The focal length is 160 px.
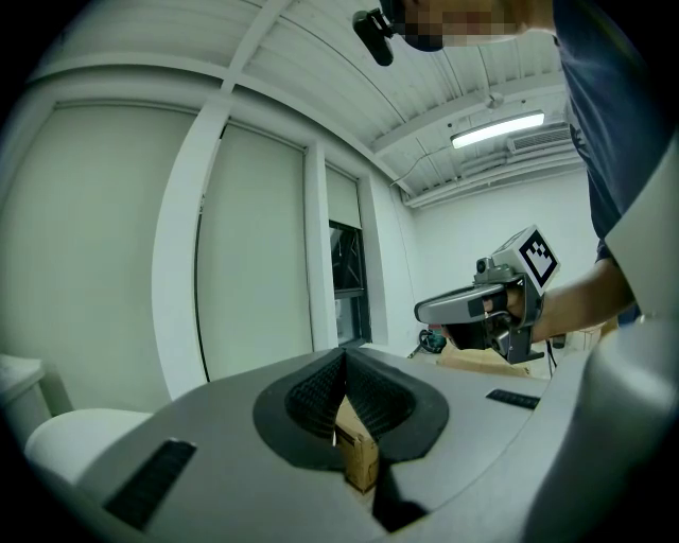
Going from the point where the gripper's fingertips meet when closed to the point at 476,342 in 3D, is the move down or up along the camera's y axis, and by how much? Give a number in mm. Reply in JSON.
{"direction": "down", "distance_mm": 52}

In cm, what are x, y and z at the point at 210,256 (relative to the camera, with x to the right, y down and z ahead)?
(-78.6, -8.5, 81.1)

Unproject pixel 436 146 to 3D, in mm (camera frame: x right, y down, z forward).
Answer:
(1318, -1705, 1689)

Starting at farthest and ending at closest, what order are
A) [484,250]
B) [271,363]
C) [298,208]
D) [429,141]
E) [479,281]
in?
[484,250] > [429,141] > [298,208] > [271,363] > [479,281]

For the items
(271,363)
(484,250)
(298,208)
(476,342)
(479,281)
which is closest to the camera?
(476,342)

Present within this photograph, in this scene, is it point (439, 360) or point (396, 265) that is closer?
point (439, 360)

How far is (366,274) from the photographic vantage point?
1.939 meters

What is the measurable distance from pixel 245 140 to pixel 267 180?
42.2cm

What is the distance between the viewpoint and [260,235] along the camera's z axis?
1.056 meters

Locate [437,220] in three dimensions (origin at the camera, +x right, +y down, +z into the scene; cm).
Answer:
(182.0, -94.7, 268.2)

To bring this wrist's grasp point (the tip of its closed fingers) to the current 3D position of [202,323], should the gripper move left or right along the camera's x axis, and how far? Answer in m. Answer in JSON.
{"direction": "left", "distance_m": 0.809}

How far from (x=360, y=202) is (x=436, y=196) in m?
1.527

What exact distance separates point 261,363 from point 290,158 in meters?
1.719

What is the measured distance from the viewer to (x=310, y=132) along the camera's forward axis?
4.030ft

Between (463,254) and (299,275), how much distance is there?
2734mm

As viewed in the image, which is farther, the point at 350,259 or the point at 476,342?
the point at 350,259

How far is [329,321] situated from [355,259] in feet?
3.342

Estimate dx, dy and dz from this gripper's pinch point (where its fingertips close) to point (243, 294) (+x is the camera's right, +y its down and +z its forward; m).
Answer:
(-0.633, 0.102, 0.822)

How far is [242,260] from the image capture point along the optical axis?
3.122ft

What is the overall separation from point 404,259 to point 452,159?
180.1 centimetres

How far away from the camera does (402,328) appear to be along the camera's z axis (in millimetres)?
2017

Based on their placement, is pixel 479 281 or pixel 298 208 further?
pixel 298 208

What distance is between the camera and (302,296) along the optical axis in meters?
1.244

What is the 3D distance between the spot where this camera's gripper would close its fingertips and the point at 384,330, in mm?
1855

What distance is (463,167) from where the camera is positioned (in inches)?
77.02

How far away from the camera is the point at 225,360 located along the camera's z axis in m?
0.783

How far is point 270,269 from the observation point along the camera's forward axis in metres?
1.079
